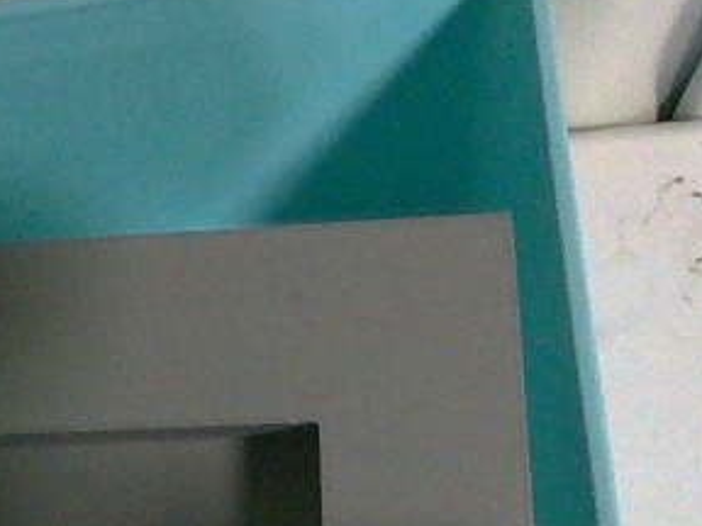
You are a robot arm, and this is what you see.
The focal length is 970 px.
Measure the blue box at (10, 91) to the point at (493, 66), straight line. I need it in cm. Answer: Estimated: 11.9 cm.
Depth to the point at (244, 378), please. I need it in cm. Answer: 8.9 cm.
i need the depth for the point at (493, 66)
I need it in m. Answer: 0.229 m.
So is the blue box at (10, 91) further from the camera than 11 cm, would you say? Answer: Yes
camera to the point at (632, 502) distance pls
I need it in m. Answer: Somewhere near 0.262 m.
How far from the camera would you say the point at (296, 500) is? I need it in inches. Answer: Close to 3.9 in.
